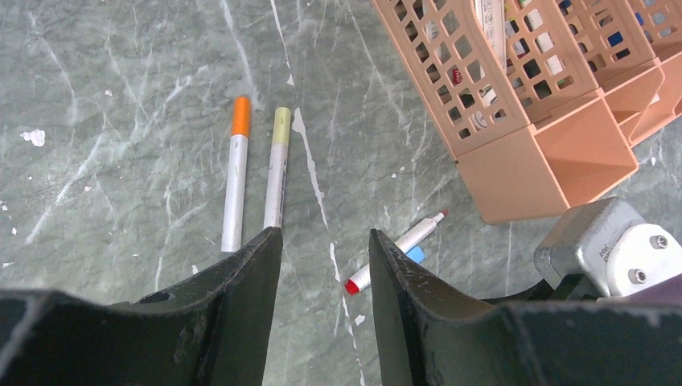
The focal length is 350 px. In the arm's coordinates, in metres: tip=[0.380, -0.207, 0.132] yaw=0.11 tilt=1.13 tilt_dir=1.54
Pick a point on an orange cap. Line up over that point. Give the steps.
Orange cap: at (242, 104)
Going straight down, the gripper lands at: (285, 251)
Gap right in the image ≈ -0.040 m
Gap up in the image ≈ 0.108 m
Image right, in the arm's axes = (cos(yaw), sin(yaw)) = (cos(0.11), sin(0.11)) = (0.994, 0.110)
Image up, in the arm's axes = (-sin(yaw), cos(yaw)) = (-0.110, 0.994)
Move = gap right × image right + gap up × image up = -0.040 × (0.994, 0.110) + 0.108 × (-0.110, 0.994) = (-0.052, 0.103) m
Goal = tip + move = (0.380, -0.207) + (-0.052, 0.103) = (0.328, -0.104) m
Length of the move = √((-0.052)² + 0.103²) = 0.115 m
Lined up already (within 0.02 m)? 0.115 ≥ 0.02, so no
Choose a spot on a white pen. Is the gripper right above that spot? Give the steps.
White pen: at (417, 233)
Going straight down, the gripper lands at: (285, 251)
Gap right in the image ≈ 0.106 m
Gap up in the image ≈ 0.018 m
Image right, in the arm's axes = (cos(yaw), sin(yaw)) = (cos(0.11), sin(0.11)) = (0.994, 0.110)
Image up, in the arm's axes = (-sin(yaw), cos(yaw)) = (-0.110, 0.994)
Move = gap right × image right + gap up × image up = 0.106 × (0.994, 0.110) + 0.018 × (-0.110, 0.994) = (0.103, 0.030) m
Goal = tip + move = (0.380, -0.207) + (0.103, 0.030) = (0.483, -0.177) m
Length of the move = √(0.103² + 0.030²) = 0.107 m
Lined up (within 0.02 m)? 0.107 ≥ 0.02, so no
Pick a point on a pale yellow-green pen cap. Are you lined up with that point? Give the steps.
Pale yellow-green pen cap: at (282, 112)
Going straight down, the gripper lands at: (285, 251)
Gap right in the image ≈ -0.011 m
Gap up in the image ≈ 0.105 m
Image right, in the arm's axes = (cos(yaw), sin(yaw)) = (cos(0.11), sin(0.11)) = (0.994, 0.110)
Image up, in the arm's axes = (-sin(yaw), cos(yaw)) = (-0.110, 0.994)
Move = gap right × image right + gap up × image up = -0.011 × (0.994, 0.110) + 0.105 × (-0.110, 0.994) = (-0.022, 0.103) m
Goal = tip + move = (0.380, -0.207) + (-0.022, 0.103) = (0.358, -0.104) m
Length of the move = √((-0.022)² + 0.103²) = 0.105 m
Lined up (within 0.02 m)? 0.105 ≥ 0.02, so no
